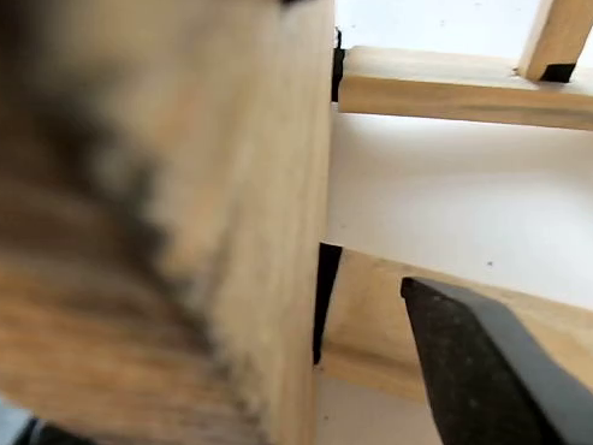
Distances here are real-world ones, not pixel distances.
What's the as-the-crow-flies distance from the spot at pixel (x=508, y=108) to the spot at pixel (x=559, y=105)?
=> around 27 mm
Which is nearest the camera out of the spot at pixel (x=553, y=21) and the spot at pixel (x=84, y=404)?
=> the spot at pixel (x=84, y=404)
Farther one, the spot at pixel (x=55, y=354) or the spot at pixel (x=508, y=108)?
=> the spot at pixel (x=508, y=108)
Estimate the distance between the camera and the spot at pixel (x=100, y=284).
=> around 31 mm
